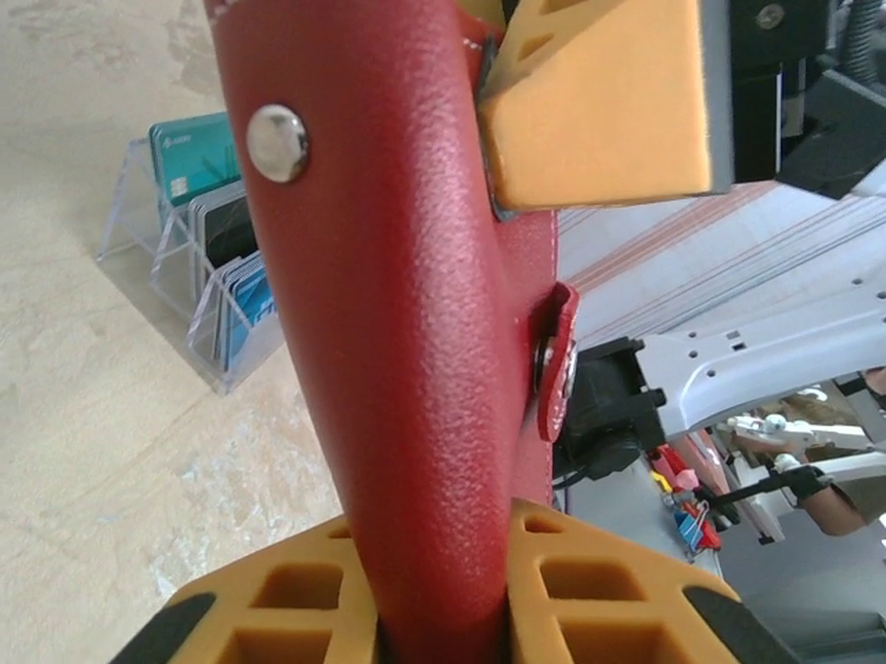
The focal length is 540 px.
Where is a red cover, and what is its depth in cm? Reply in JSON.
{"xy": [417, 305], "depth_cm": 4.7}
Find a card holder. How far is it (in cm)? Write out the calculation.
Location: (158, 263)
Edge pixels: (115, 192), (250, 374)
Size in pixels = sqrt((250 - 115)^2 + (374 - 192)^2) = 227 px
Physical size ≈ 11.7 cm
Distance from the camera = focal length * physical size / size in pixels = 540 * 11.7 / 227 = 27.8 cm
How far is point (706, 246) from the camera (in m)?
0.658
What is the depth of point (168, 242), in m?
0.254
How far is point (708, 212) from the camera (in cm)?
63.9
